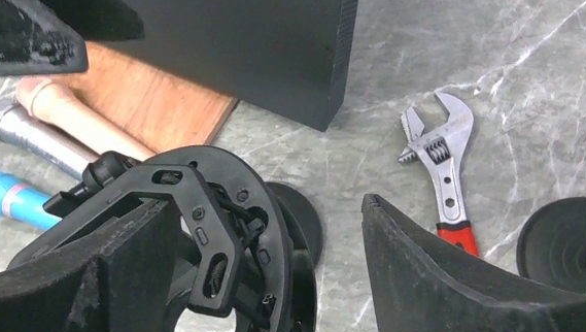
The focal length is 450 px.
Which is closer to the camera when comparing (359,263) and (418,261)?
(418,261)

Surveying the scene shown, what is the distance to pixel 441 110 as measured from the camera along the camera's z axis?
17.17 inches

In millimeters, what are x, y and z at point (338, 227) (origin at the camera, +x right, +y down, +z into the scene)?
(43, 58, 430)

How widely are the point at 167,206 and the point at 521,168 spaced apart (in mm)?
373

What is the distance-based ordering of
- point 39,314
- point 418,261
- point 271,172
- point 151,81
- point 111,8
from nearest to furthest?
point 39,314 < point 418,261 < point 111,8 < point 271,172 < point 151,81

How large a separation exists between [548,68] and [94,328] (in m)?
0.462

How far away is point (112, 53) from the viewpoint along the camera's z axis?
1.659 ft

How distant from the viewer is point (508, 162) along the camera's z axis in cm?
41.5

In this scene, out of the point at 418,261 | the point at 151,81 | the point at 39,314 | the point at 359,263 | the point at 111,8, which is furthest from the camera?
the point at 151,81

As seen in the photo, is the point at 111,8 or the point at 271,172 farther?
the point at 271,172

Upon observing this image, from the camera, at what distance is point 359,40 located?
0.469 metres

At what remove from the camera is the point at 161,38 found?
0.430 meters

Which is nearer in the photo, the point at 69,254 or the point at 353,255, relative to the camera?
the point at 69,254

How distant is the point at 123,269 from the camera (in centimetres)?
9.9

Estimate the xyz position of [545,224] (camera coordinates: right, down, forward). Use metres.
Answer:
(0.216, 0.050, 0.386)

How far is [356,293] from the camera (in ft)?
1.358

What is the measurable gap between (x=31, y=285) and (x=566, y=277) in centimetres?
40.6

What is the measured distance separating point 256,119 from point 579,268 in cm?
31.9

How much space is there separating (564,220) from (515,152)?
0.072 metres

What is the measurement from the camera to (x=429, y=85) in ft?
1.459

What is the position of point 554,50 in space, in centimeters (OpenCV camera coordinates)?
(25.4, -11.3, 43.0)

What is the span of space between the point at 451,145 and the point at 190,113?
0.868 ft

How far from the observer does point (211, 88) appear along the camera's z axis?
1.499 feet
